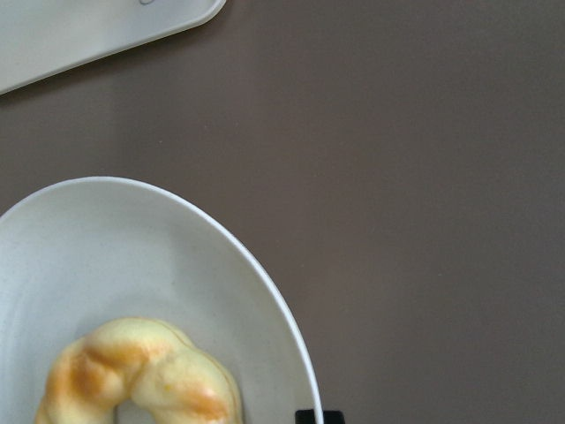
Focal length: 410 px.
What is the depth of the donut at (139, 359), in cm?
17.7
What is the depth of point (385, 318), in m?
0.260
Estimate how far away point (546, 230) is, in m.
0.227
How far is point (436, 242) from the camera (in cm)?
24.8
